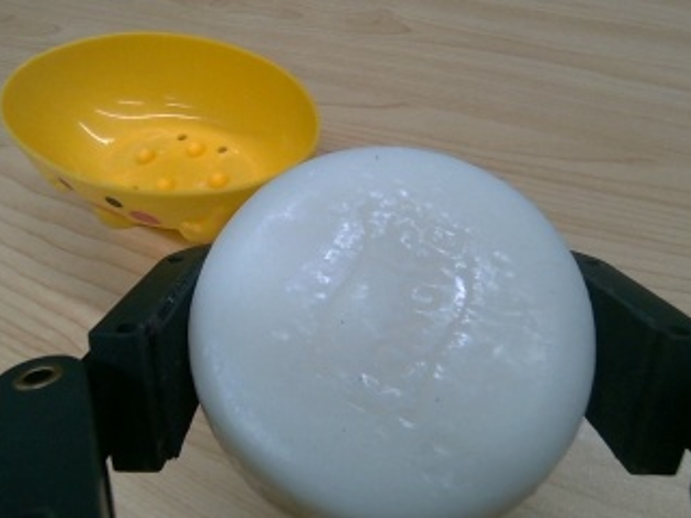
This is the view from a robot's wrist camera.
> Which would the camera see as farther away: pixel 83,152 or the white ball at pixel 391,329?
pixel 83,152
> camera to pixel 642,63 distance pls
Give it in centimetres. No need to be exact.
~24cm
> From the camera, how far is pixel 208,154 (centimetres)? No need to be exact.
~19cm
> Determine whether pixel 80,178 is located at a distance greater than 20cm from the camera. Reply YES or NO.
NO
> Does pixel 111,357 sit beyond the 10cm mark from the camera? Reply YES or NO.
NO
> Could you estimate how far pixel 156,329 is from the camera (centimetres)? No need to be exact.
~7cm
